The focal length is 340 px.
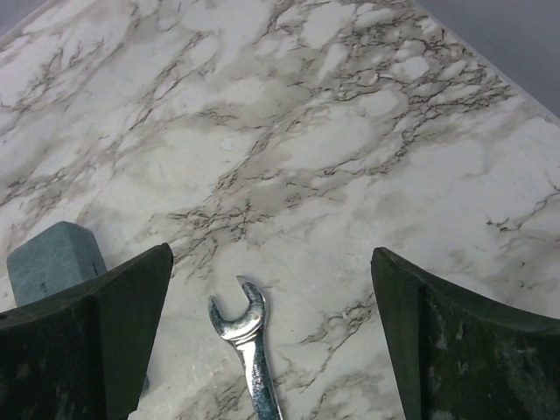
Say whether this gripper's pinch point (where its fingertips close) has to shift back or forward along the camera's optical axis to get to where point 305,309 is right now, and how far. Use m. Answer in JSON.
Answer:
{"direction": "forward", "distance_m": 0.113}

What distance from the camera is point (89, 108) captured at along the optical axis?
1.203 feet

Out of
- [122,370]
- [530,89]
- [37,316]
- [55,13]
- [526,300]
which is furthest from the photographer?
[55,13]

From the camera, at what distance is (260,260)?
28.0 cm

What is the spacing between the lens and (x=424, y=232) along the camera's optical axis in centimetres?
25.8

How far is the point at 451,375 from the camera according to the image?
79 millimetres

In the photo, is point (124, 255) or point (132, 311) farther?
point (124, 255)

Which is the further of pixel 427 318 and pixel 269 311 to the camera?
pixel 269 311

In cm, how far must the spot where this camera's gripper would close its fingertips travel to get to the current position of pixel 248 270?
13.5

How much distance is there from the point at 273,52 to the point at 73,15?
0.274 m

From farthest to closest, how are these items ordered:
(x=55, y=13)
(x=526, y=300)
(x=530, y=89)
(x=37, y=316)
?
(x=55, y=13), (x=530, y=89), (x=526, y=300), (x=37, y=316)

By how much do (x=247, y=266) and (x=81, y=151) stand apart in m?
0.221

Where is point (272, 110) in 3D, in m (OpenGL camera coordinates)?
(-0.009, 0.093, -0.315)

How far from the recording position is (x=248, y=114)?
320mm

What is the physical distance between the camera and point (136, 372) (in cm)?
11.6

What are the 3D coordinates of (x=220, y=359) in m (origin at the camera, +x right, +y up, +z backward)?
(-0.049, -0.114, -0.266)

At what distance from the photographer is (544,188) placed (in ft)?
0.810

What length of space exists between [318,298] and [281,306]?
29 mm

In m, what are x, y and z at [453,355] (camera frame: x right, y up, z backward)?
(0.039, -0.033, -0.077)

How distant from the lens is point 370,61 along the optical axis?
306 mm

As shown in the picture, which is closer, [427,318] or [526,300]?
[427,318]

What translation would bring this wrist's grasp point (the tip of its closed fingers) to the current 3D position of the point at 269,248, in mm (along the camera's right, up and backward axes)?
(-5, -10, -132)

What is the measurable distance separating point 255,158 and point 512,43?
0.234m

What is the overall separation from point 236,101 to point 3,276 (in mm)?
287

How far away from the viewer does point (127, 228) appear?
0.316 metres

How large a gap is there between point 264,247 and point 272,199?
0.136ft

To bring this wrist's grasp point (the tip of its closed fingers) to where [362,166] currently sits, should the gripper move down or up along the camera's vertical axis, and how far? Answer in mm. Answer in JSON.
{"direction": "up", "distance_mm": 57}
